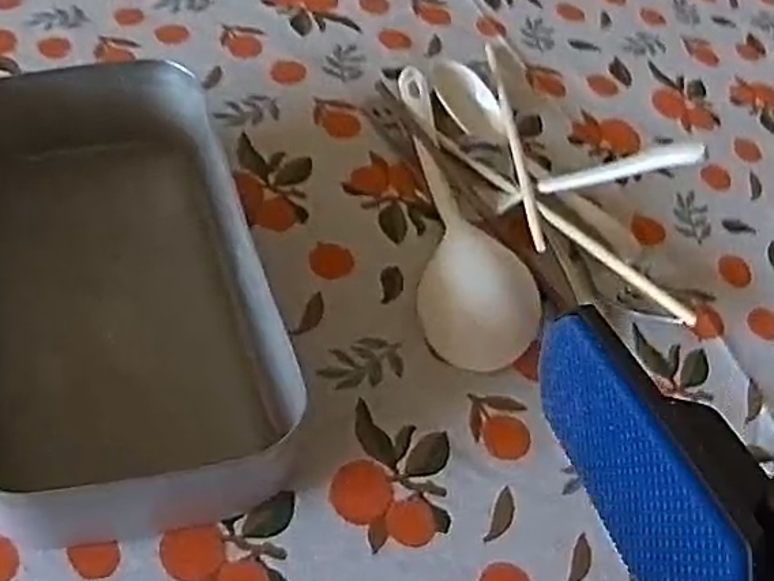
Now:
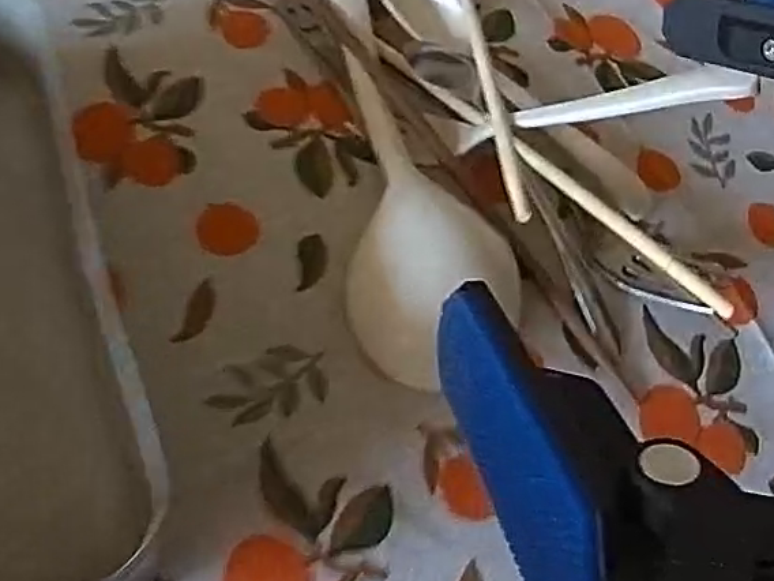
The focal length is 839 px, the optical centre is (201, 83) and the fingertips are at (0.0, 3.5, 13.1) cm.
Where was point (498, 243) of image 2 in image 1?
[525, 274]
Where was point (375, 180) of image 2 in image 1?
[437, 230]
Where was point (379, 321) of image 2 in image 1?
[439, 324]
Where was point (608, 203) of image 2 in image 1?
[609, 251]
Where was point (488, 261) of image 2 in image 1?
[517, 286]
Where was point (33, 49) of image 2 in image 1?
[196, 131]
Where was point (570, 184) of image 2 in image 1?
[580, 236]
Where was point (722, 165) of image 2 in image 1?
[700, 228]
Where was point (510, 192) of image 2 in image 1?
[534, 240]
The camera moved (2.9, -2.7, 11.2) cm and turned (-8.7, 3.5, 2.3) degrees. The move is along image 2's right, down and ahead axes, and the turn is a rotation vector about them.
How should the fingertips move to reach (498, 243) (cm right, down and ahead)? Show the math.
In image 1: (525, 274)
Lens distortion: noticeable, but triangulation still works here
Corrected for the turn = (525, 274) rotated by (8.7, -3.5, -2.3) degrees = (466, 129)
Shift in y = 129 - 243 = -114 px
Pixels from centre = 129 - 83 = 46 px
Depth = (focal length · move down - pixels from centre · move ahead) / shift = (839 · (-2.7) - 46 · 11.2) / (-114) = (-2265.3 - 515.2) / (-114) = -2780.5 / (-114) = 24.4 cm
Right of the camera ≈ 9.1 cm
Down from the camera ≈ 4.9 cm
From the fingertips = (right, down, depth) - fingertips = (9.1, 4.9, 24.4) - (0.0, 3.5, 13.1) = (9.1, 1.4, 11.3) cm
If I closed now, would that point be between the fingertips? no
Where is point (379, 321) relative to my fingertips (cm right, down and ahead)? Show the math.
In image 1: (439, 324)
Lens distortion: noticeable, but triangulation still works here
Corrected for the turn = (439, 324) rotated by (8.7, -3.5, -2.3) degrees = (385, 180)
Shift in y = 180 - 321 = -141 px
Pixels from centre = 180 - 83 = 97 px
Depth = (focal length · move down - pixels from centre · move ahead) / shift = (839 · (-2.7) - 97 · 11.2) / (-141) = (-2265.3 - 1086.4) / (-141) = -3351.7 / (-141) = 23.8 cm
Right of the camera ≈ 5.3 cm
Down from the camera ≈ 7.0 cm
From the fingertips = (right, down, depth) - fingertips = (5.3, 7.0, 23.8) - (0.0, 3.5, 13.1) = (5.3, 3.5, 10.7) cm
If I closed now, would that point be between the fingertips? no
